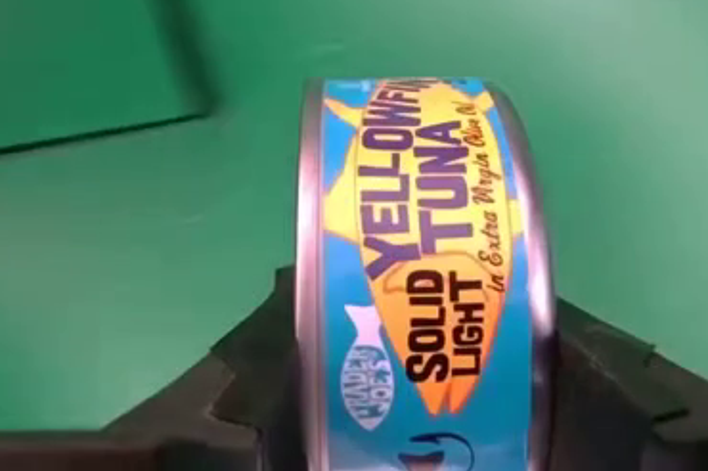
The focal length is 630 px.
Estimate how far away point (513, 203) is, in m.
0.08
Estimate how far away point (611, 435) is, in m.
0.07
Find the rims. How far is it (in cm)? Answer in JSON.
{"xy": [312, 324], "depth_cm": 7.8}
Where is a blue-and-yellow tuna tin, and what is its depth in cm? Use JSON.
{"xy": [425, 261], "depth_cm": 7.9}
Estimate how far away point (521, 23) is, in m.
0.20
